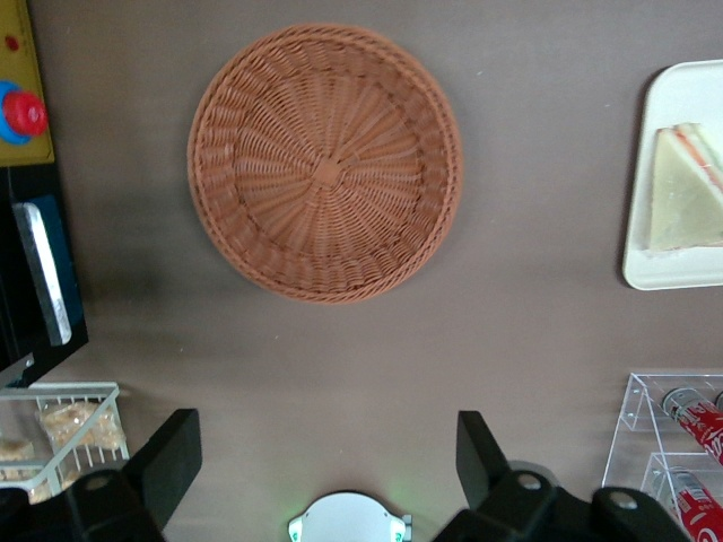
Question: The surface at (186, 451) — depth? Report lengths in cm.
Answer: Around 13.9 centimeters.

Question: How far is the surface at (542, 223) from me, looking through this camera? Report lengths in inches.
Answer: 21.3 inches or so.

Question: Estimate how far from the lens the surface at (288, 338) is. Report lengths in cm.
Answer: Around 59.9 centimeters.

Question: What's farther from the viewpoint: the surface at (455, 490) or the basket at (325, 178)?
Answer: That would be the surface at (455, 490).

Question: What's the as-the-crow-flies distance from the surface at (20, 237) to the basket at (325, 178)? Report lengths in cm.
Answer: Somewhere around 31.8 centimeters.

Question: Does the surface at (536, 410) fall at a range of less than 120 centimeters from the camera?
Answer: yes

